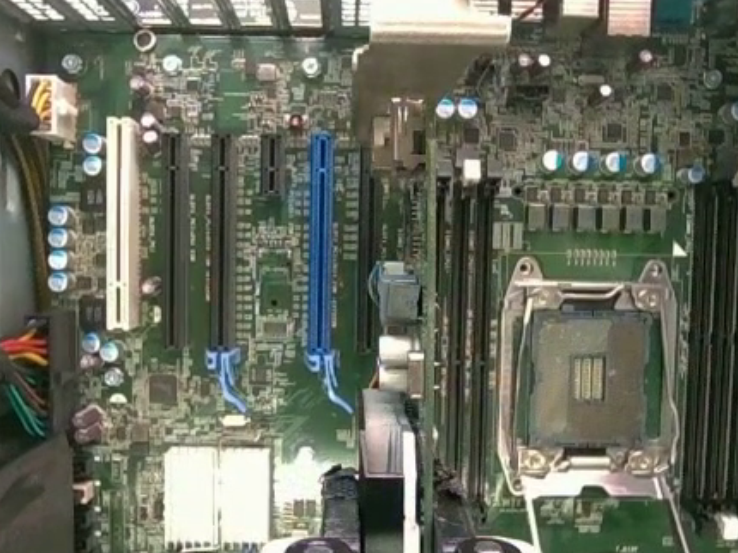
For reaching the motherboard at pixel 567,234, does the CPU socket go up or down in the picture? Up.
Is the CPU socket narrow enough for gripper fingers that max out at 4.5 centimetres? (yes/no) No.
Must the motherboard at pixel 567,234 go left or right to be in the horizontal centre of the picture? Left.
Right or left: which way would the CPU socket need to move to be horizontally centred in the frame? Left.
